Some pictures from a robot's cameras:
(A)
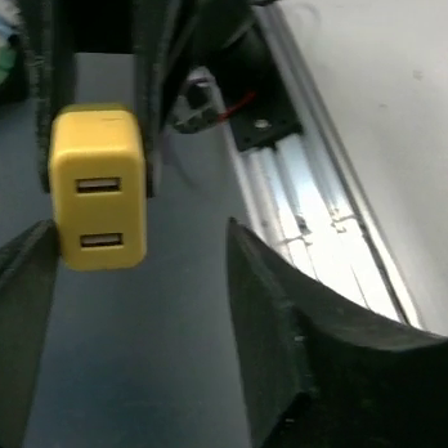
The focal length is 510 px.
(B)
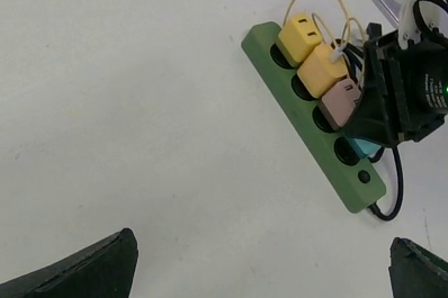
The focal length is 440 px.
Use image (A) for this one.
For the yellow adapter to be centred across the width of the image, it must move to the right.
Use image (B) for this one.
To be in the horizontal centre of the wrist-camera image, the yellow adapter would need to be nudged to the left.
